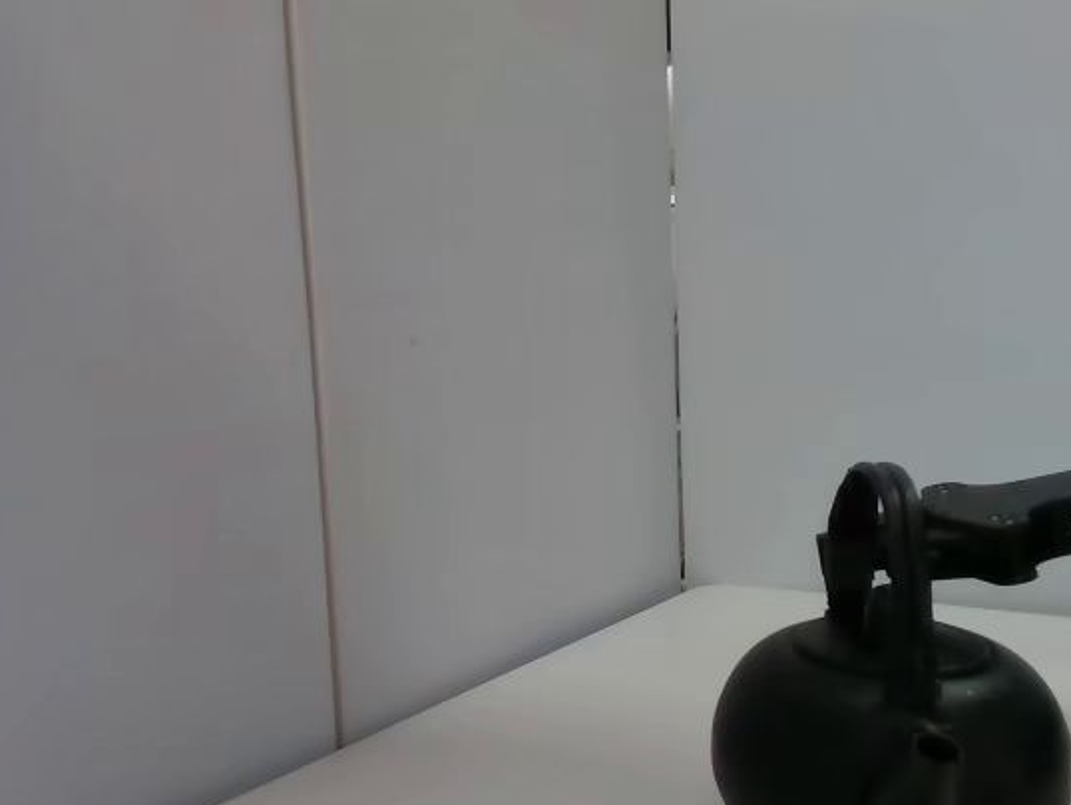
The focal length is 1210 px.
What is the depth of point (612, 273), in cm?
86.4
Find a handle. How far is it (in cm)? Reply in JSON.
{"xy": [876, 497], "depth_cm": 44.4}
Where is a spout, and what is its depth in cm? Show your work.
Position in the image: (916, 802)
Opposite edges: (875, 792), (957, 799)
Apparent size = √((957 − 875)² + (799 − 792)²) = 82 px
Actual size ≈ 2.8 cm
Distance from the camera = focal length × actual size ÷ apparent size = 1210 × 2.8 ÷ 82 = 41.3 cm
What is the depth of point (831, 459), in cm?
92.0
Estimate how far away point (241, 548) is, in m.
0.581
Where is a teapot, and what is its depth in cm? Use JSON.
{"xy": [894, 756], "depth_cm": 41.5}
